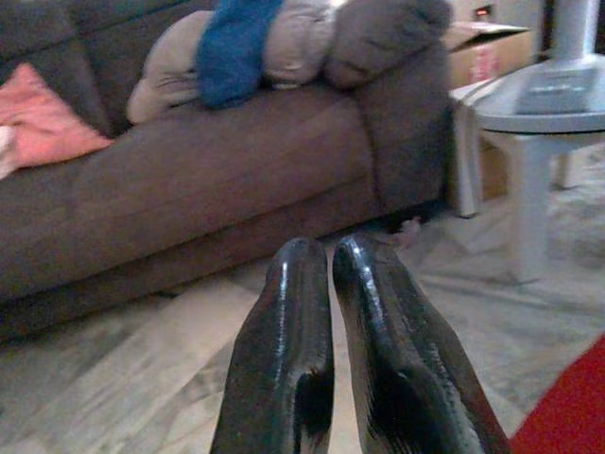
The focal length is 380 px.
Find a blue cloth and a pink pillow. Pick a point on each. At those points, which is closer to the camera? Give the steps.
Blue cloth: pixel (236, 47), depth ≈ 86.2 cm
Pink pillow: pixel (43, 113), depth ≈ 105.0 cm
Comparison: 86.2 < 105.0
Closer: blue cloth
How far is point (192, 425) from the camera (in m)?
0.774
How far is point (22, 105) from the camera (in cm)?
104.6
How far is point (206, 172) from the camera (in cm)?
85.4
